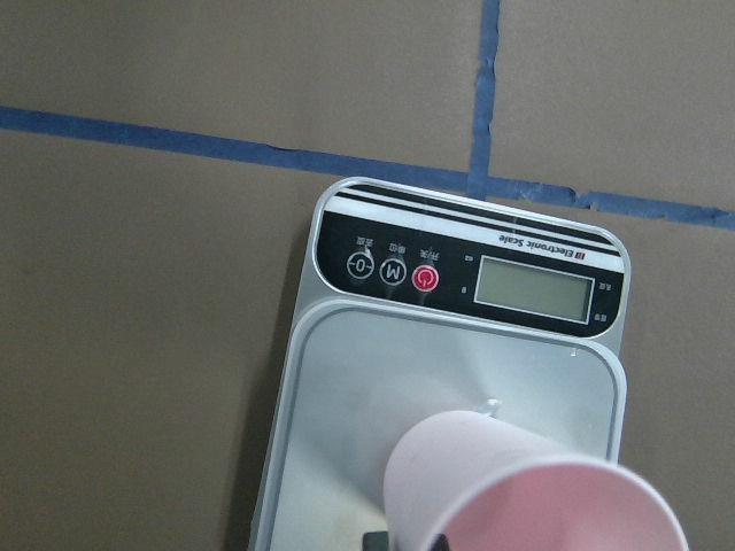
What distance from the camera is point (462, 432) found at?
0.20m

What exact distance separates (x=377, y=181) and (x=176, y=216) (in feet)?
0.30

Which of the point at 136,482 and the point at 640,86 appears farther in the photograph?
the point at 640,86

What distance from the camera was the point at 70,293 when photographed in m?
0.24

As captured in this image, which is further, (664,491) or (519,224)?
(664,491)

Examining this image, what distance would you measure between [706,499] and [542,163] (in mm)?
190

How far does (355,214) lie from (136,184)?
0.331ft

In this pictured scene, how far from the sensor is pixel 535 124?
266mm

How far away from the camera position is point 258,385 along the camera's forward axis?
0.24 m

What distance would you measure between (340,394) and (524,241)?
0.11 metres

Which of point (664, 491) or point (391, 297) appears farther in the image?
point (664, 491)

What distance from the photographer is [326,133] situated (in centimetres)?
25.4

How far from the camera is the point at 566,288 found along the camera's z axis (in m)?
0.24

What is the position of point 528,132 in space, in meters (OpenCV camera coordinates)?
(0.080, -0.073, 0.266)

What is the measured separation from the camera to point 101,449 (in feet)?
0.77

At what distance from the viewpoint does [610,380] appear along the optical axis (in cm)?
22.8

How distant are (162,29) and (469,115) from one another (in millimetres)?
150

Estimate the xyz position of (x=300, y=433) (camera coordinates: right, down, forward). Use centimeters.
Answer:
(-2.7, 6.1, 21.2)

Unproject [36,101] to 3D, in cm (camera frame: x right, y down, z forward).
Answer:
(-14.9, -7.9, 23.8)

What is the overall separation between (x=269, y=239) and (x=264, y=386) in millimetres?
68

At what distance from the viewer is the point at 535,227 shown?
242 mm
